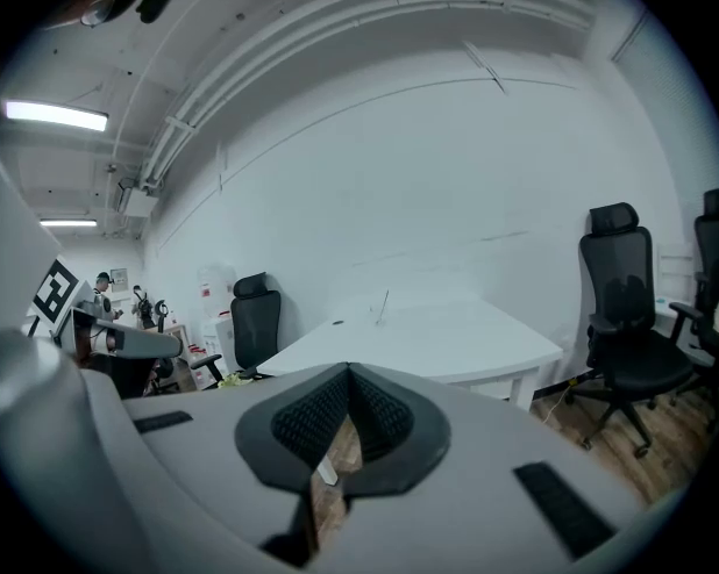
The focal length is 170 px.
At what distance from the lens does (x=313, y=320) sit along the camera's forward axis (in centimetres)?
117.7

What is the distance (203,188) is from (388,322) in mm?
2474

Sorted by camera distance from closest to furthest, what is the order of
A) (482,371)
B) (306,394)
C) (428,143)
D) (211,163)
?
(306,394) → (482,371) → (428,143) → (211,163)

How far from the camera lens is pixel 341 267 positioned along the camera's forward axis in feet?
3.50

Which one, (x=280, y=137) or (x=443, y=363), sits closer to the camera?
(x=443, y=363)

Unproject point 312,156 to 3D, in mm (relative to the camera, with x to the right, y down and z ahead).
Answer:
(-326, -914, 1025)

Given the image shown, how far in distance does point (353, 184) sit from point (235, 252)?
1.19 metres

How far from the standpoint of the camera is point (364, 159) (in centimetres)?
93.1

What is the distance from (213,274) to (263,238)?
1.895ft

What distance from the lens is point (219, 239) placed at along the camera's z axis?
1423mm

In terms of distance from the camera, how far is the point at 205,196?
1461mm

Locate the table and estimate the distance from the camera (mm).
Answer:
(472, 342), 469 mm

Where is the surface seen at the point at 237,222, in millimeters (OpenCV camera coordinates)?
(-1080, -568, 1312)

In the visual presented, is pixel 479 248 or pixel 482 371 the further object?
pixel 479 248

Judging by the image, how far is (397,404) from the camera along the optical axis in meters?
0.07

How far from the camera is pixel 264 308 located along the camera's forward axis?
1152 millimetres

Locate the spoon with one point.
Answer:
(385, 305)

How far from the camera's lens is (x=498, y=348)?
39.8 cm

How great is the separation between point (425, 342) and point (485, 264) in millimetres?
609
